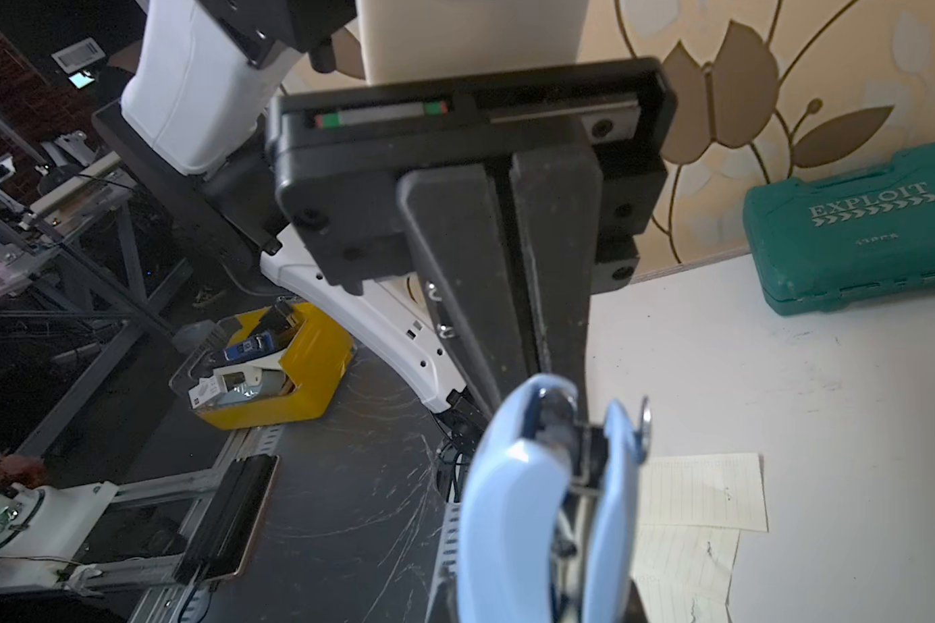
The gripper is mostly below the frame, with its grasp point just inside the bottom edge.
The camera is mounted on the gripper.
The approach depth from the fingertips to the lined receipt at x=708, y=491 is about 27.4 cm.
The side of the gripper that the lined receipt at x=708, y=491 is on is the right.
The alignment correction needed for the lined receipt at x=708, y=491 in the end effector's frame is 17.1 cm to the right and 21.8 cm down.
